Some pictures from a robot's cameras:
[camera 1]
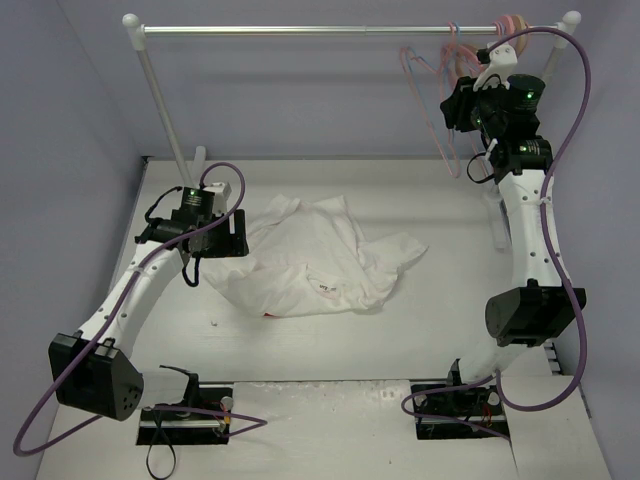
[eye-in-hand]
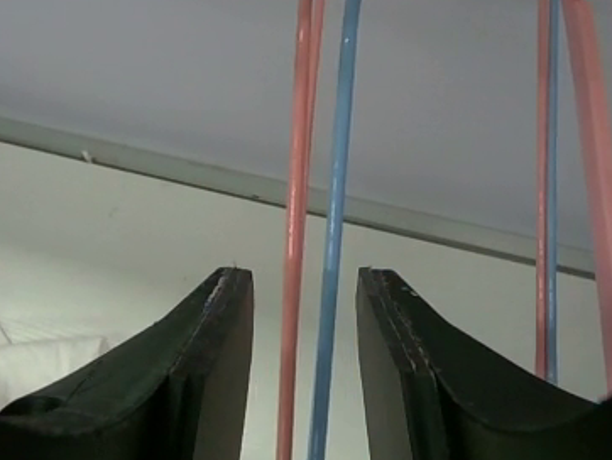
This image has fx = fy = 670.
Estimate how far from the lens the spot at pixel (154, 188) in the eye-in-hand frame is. 64.4 cm
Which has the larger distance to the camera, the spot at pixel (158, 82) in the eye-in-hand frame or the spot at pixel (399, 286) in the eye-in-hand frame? the spot at pixel (158, 82) in the eye-in-hand frame
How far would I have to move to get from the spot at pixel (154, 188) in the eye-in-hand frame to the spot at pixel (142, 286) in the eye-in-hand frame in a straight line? 10.2 cm
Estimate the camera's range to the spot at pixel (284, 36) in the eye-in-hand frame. 48.6 cm
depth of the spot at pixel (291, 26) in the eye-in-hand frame 47.4 cm
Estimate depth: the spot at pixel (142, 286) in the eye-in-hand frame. 59.5 cm
